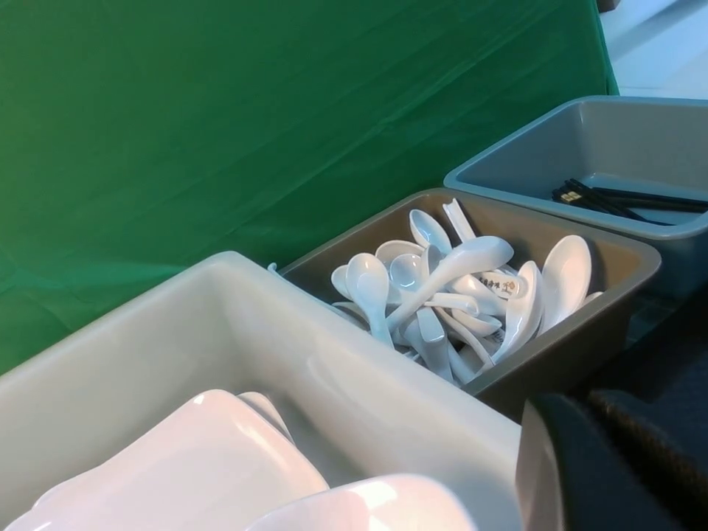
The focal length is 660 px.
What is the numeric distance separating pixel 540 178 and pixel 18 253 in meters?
0.570

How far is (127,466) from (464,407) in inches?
14.12

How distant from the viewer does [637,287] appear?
497mm

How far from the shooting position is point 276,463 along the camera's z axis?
536 millimetres

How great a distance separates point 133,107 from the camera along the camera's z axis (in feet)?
1.883

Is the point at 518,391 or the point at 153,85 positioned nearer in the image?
the point at 518,391

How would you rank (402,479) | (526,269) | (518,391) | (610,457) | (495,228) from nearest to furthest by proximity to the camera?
1. (610,457)
2. (402,479)
3. (518,391)
4. (526,269)
5. (495,228)

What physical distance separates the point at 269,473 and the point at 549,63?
571 millimetres

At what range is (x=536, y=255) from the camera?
0.630 meters

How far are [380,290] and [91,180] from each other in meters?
0.273

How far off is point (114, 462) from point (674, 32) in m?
1.127

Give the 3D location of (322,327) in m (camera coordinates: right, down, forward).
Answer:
(-0.022, 0.043, 0.461)

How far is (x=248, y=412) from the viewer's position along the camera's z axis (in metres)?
0.584

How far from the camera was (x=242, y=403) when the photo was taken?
593 mm

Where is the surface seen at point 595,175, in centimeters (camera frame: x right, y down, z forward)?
(29.2, -10.9, 83.0)

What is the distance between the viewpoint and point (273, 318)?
1.787 ft

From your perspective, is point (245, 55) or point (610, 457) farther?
point (245, 55)

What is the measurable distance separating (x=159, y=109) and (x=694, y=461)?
56.4cm

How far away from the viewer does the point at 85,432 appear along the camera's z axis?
58.5 cm

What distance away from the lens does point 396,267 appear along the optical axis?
25.14 inches

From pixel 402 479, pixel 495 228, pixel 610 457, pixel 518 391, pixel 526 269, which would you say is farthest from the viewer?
pixel 495 228

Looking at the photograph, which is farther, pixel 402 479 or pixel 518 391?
pixel 518 391

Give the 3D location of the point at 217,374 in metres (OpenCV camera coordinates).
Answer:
(-0.132, 0.106, 0.640)
